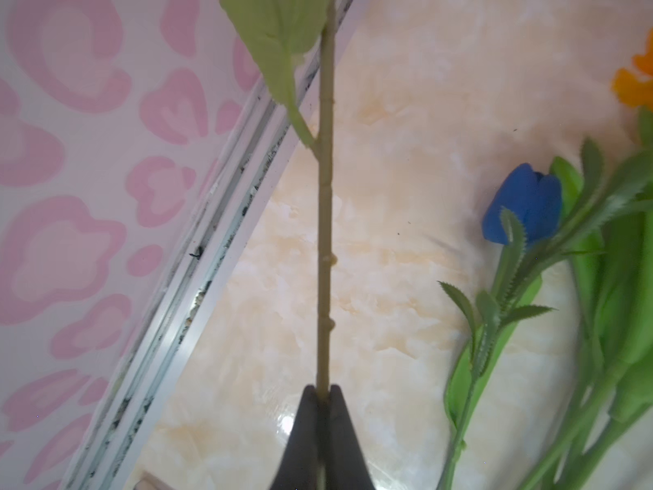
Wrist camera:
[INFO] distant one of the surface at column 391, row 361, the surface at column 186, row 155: the surface at column 186, row 155
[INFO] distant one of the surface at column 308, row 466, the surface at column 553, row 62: the surface at column 553, row 62
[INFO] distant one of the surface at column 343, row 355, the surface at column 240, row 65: the surface at column 240, row 65
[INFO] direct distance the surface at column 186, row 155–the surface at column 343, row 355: 8.0 in
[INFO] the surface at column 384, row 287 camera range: 7.5 in
